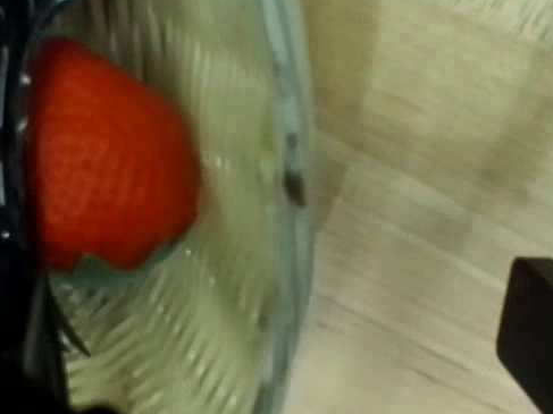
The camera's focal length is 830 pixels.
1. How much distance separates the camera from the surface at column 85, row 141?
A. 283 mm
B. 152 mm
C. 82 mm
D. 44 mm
B
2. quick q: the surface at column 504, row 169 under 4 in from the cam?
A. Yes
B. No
B
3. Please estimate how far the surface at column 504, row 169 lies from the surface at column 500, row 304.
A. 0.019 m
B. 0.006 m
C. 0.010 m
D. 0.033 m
D
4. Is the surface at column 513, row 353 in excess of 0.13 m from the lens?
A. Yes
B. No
A
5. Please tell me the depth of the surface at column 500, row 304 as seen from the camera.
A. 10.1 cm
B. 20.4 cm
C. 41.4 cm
B
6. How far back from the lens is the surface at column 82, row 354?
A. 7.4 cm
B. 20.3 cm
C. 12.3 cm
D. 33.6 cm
B
